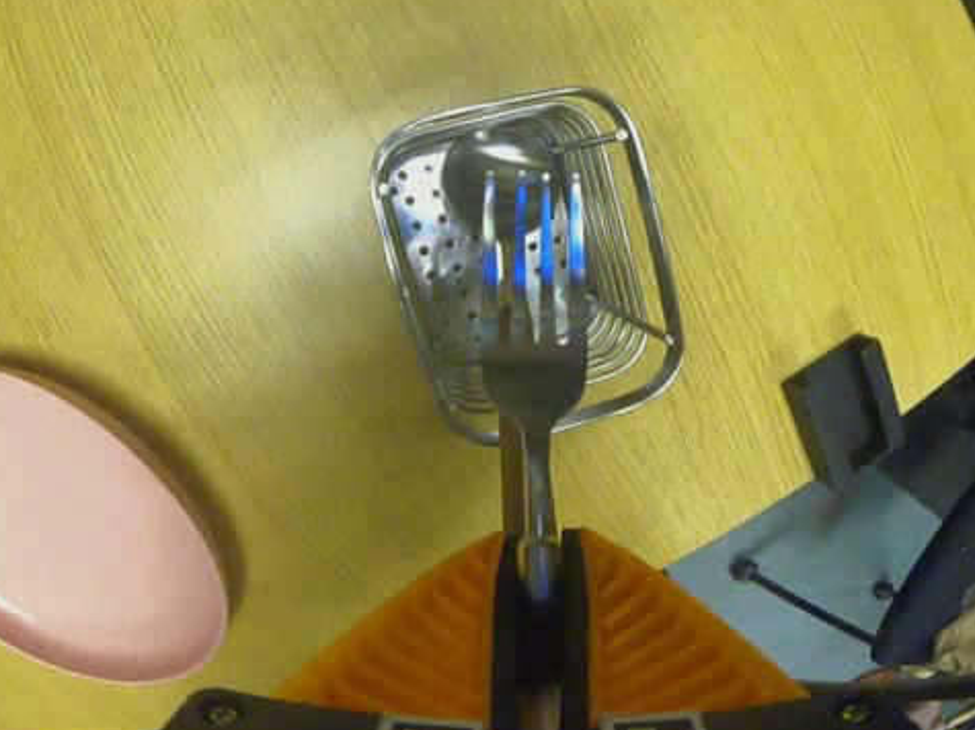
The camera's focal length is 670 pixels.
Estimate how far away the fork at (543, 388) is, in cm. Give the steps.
True span ~ 2.2 cm
Edges: (486, 387), (584, 389)
Span in the image = sqrt((584 - 486)**2 + (389 - 387)**2) = 98 px
Depth = focal length * true span / span in the image = 670 * 2.2 / 98 = 15.0 cm
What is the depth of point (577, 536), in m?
0.138
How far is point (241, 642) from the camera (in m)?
0.267
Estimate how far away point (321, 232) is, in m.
0.265
